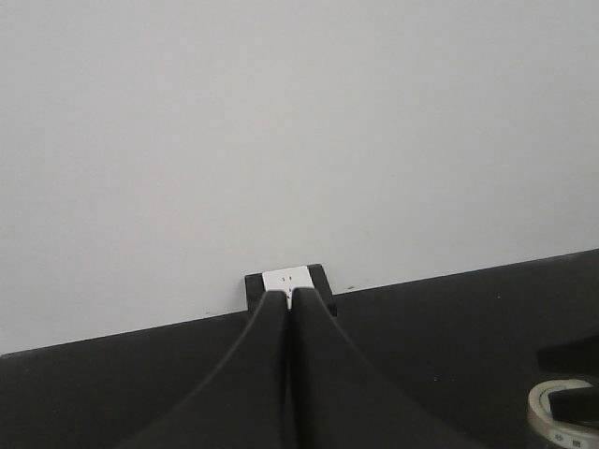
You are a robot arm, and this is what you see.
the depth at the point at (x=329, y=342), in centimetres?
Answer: 8.8 cm
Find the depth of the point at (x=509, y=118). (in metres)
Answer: 0.891 m
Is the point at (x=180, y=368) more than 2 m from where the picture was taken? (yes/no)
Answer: No
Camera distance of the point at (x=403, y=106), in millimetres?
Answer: 837 mm
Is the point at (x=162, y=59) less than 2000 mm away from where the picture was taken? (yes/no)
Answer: Yes
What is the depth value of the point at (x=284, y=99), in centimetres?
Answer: 78.7 cm
